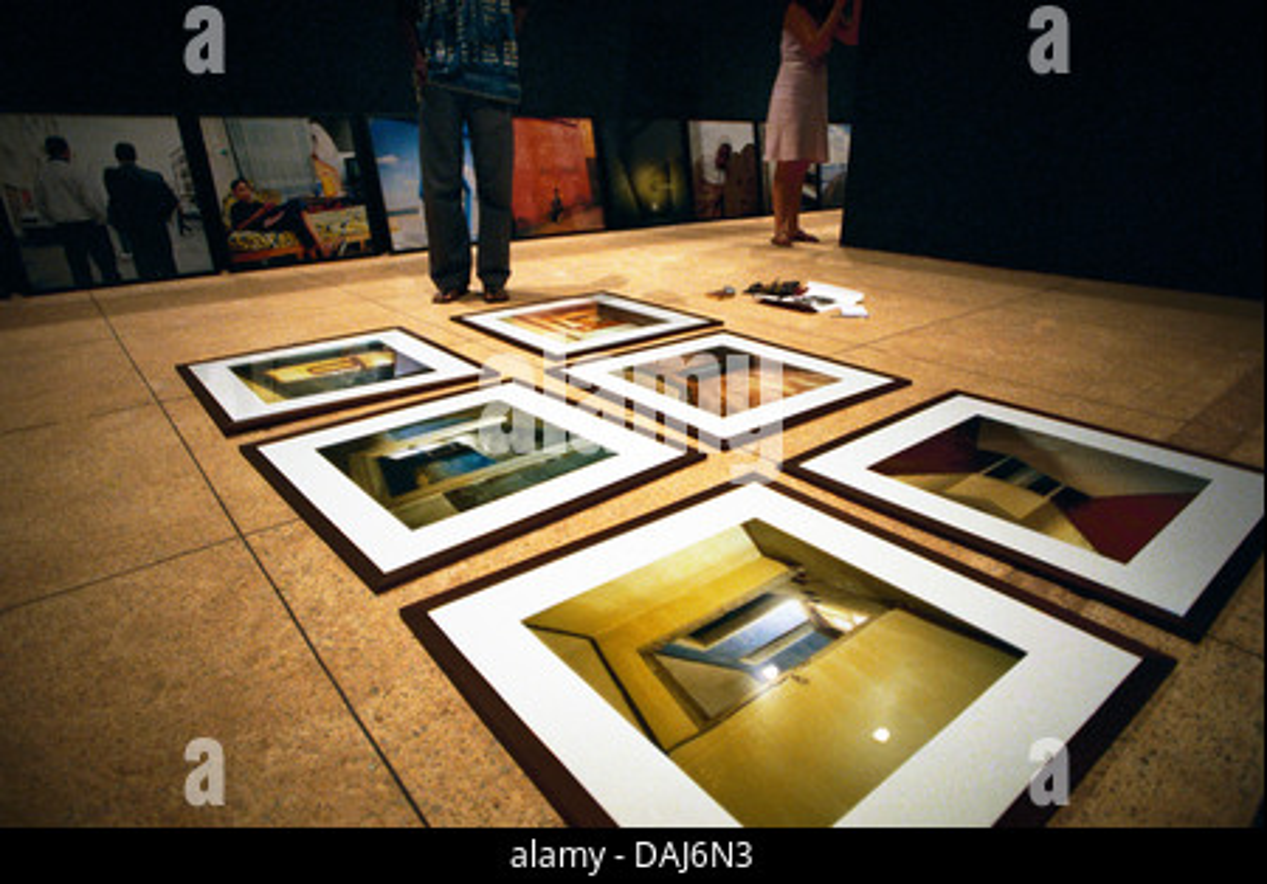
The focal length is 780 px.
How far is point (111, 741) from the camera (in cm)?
133.2
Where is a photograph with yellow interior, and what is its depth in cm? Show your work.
Position in the image: (772, 671)
Endpoints: (525, 620), (969, 705)
Span in pixels = sqrt((969 - 525)^2 + (705 - 620)^2) = 452 px
Actual span ≈ 81.7 cm
Depth = focal length * actual span / span in pixels = 780 * 81.7 / 452 = 141.0 cm
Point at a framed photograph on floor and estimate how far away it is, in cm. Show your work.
Position in the image: (781, 677)
Endpoints: (415, 632), (1141, 705)
Span in pixels = sqrt((1141 - 415)^2 + (705 - 632)^2) = 730 px
Actual span ≈ 130.6 cm
Depth = focal length * actual span / span in pixels = 780 * 130.6 / 730 = 139.5 cm
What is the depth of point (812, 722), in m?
1.303
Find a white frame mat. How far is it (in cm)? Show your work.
Position in the image: (474, 525)
Endpoints: (294, 502), (694, 451)
Span in pixels = sqrt((694 - 294)^2 + (502 - 451)^2) = 403 px
Actual span ≈ 100.0 cm
Depth = focal length * actual span / span in pixels = 780 * 100.0 / 403 = 193.5 cm
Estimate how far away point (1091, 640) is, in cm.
146.5
